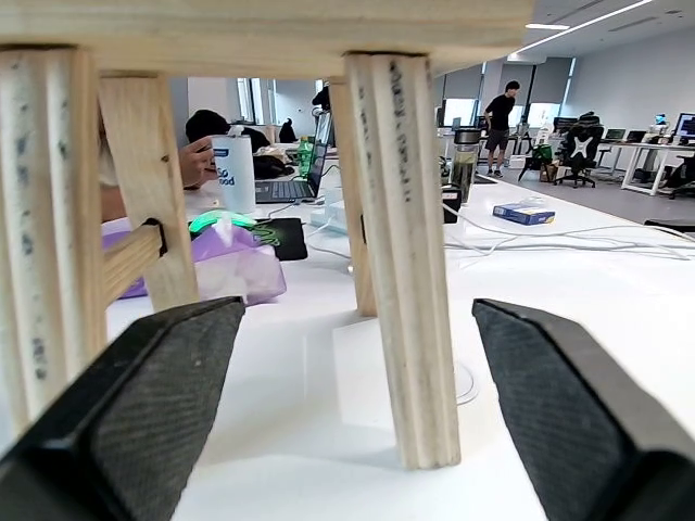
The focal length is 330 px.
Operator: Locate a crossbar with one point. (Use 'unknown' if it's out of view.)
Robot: <130, 261>
